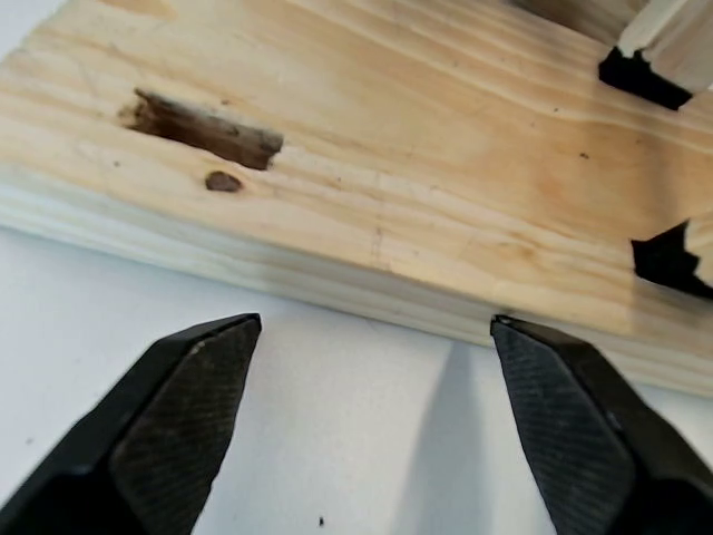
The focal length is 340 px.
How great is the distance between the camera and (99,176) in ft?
0.244

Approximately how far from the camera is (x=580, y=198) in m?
0.109

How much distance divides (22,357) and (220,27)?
10.8 centimetres

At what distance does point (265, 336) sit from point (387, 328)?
0.040 metres

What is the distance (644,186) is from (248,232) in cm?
13.8

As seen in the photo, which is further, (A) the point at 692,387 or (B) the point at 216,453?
(A) the point at 692,387

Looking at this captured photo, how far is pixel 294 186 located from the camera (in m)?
0.085

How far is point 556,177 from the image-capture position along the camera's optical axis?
0.111 m

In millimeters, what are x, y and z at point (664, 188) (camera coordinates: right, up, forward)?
(112, 40, 127)

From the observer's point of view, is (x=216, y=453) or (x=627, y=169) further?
(x=627, y=169)

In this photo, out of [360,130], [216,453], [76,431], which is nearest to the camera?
[76,431]

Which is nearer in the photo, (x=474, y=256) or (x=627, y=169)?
(x=474, y=256)

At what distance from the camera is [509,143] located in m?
0.112

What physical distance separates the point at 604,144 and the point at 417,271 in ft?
0.333

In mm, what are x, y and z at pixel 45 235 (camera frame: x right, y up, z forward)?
(-96, 18, 100)

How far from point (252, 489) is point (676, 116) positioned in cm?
22.7

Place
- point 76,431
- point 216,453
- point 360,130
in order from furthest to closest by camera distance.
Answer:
1. point 360,130
2. point 216,453
3. point 76,431

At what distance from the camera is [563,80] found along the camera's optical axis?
0.133 metres

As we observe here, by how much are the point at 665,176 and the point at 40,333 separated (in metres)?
0.219

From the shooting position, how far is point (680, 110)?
15.6 cm

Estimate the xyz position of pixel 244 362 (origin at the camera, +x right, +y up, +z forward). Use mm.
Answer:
(-31, -17, 85)

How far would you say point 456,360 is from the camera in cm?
11.8

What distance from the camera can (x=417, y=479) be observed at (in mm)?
101
